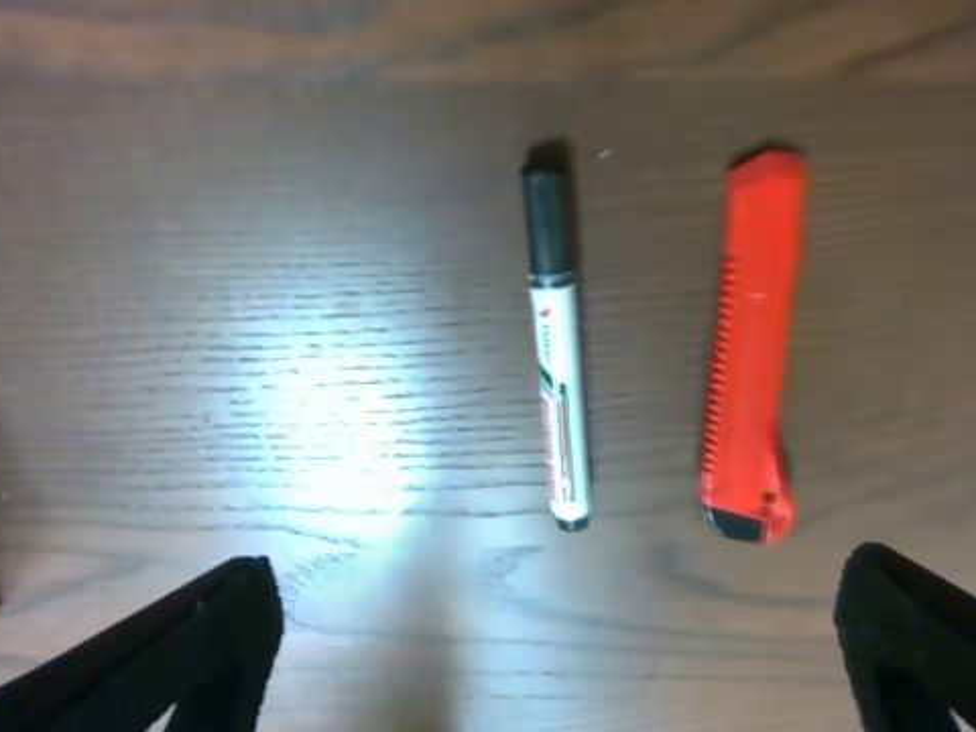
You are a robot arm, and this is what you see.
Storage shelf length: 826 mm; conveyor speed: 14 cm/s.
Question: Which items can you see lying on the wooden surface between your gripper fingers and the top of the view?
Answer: A marker and a utility knife.

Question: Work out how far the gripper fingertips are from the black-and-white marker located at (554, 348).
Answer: Roughly 0.136 m.

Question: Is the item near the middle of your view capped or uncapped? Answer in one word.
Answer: Capped

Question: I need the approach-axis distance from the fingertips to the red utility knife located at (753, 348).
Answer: Roughly 0.140 m.

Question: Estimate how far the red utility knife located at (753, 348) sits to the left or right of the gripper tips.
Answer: Right 0.070 m.

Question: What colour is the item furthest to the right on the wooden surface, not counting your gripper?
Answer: It is red.

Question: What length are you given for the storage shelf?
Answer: The storage shelf is 826 mm long.

